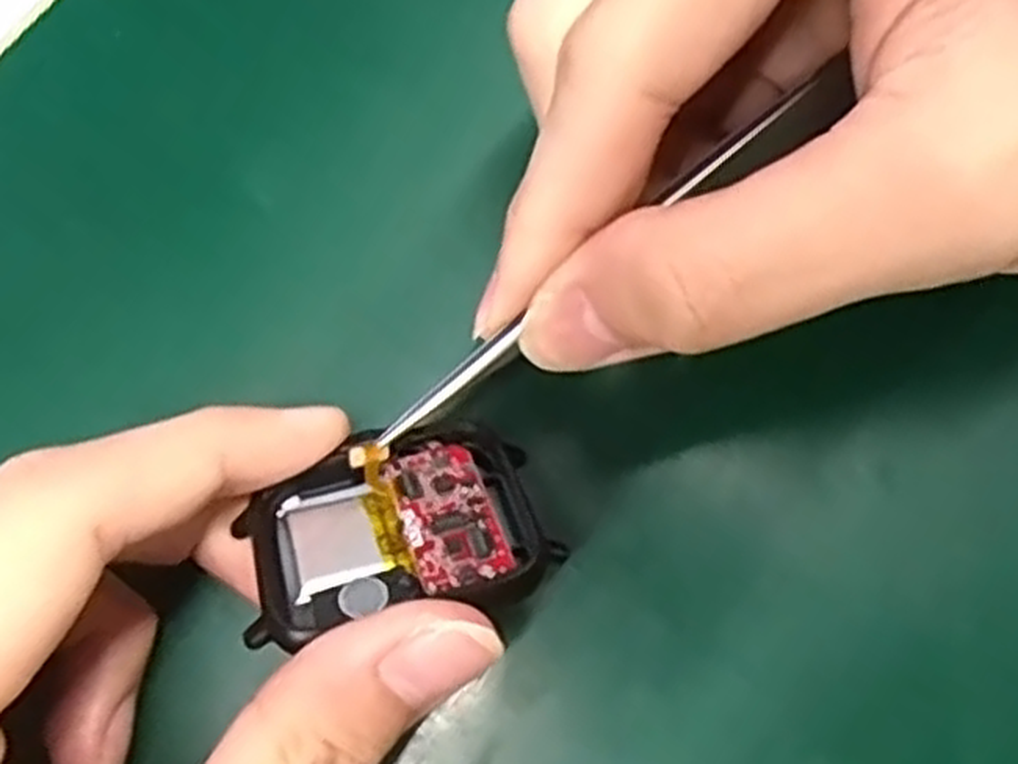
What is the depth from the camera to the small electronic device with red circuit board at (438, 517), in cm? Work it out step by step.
Edge pixels: (247, 627), (566, 559)
Actual span across the line of sight ≈ 5.2 cm
Span in the image = √((566 − 247)² + (627 − 559)²) = 326 px
Focal length ≈ 990 px
Distance = focal length × actual span / span in the image = 990 × 5.2 / 326 = 15.8 cm
